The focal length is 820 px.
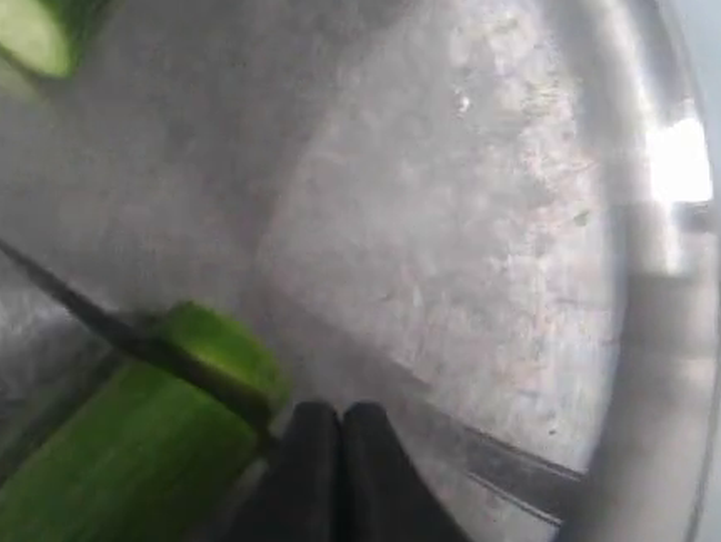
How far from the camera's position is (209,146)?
0.499 feet

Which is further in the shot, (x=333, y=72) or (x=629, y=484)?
(x=629, y=484)

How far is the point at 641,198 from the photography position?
22.1 cm

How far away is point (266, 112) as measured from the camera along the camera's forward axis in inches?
6.30

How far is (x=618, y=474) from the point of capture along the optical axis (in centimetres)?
21.0

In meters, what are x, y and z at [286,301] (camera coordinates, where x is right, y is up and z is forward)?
(-0.014, -0.006, 0.161)

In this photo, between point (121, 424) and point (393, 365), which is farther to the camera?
point (393, 365)

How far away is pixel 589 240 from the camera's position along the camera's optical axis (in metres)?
0.21

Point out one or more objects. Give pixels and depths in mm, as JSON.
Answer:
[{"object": "vegetable", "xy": [82, 526], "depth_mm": 110}, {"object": "plate", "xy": [633, 380], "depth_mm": 216}]

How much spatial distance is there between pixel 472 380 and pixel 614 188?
0.224 feet

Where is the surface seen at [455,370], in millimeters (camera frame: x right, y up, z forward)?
(21, -22, 184)

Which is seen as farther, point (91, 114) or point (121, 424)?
point (91, 114)

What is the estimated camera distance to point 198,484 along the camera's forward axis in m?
0.12

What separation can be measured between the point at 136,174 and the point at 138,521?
0.06 meters

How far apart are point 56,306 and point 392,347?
7.1 cm

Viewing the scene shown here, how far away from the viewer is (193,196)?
0.491ft

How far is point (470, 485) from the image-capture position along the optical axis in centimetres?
18.4
